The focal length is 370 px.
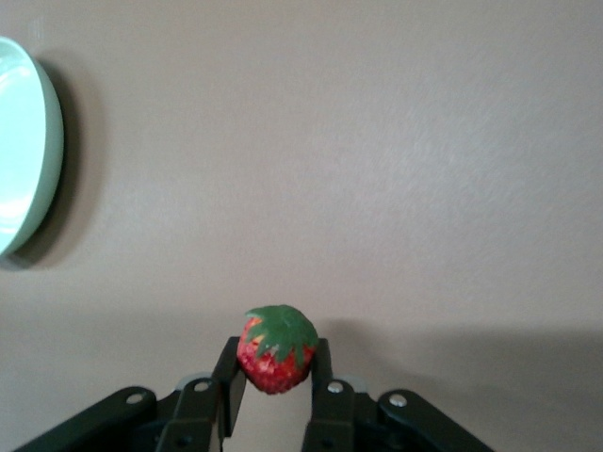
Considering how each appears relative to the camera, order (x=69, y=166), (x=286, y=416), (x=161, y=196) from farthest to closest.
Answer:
(x=69, y=166) → (x=161, y=196) → (x=286, y=416)

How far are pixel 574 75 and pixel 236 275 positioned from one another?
0.19 meters

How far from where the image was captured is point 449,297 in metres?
0.17

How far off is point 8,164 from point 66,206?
8.5 cm

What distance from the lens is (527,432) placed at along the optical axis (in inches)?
5.94

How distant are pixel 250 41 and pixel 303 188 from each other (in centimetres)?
10.2

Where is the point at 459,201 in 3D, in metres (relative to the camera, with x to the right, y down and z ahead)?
(0.071, -0.012, 0.167)

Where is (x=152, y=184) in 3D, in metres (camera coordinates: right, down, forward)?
(-0.108, -0.031, 0.258)

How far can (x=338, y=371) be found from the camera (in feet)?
0.62

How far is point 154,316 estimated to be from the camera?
250 mm

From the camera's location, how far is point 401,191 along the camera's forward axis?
0.18 meters

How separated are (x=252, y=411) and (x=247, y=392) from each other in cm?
1.1

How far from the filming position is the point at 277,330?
0.13 meters

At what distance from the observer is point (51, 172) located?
0.28 m

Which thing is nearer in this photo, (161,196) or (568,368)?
(568,368)

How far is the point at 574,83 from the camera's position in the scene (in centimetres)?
15.0

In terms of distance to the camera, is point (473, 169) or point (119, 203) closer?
point (473, 169)
